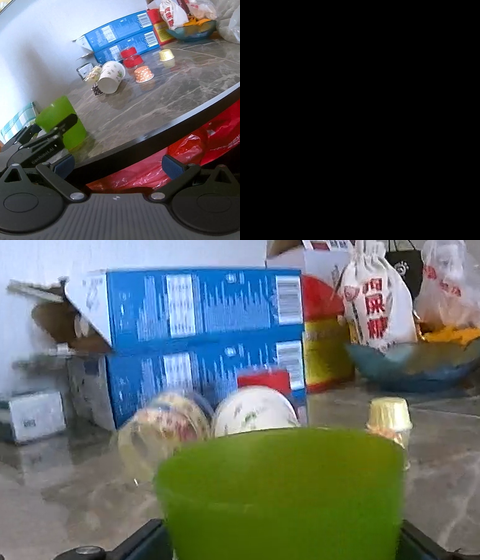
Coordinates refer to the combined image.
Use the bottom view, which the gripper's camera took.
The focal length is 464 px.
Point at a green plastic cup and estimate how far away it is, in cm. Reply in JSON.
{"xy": [282, 535], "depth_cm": 10.6}
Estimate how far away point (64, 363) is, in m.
0.716
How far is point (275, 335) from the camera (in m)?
0.681
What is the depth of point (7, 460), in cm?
48.9
